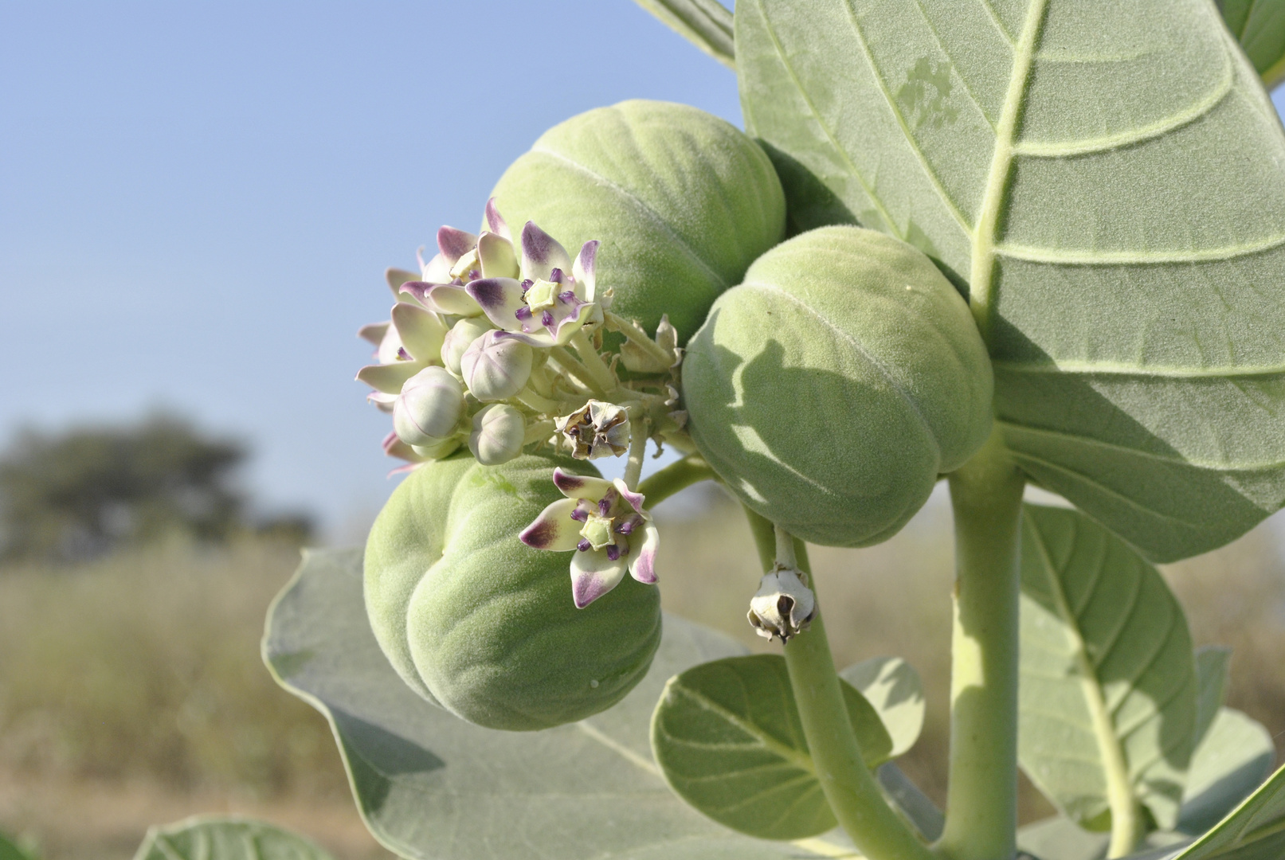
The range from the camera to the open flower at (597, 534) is 37 centimeters.
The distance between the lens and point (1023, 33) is 40 centimeters.
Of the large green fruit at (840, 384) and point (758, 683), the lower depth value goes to the large green fruit at (840, 384).
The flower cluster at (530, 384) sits 39 centimeters from the camera.
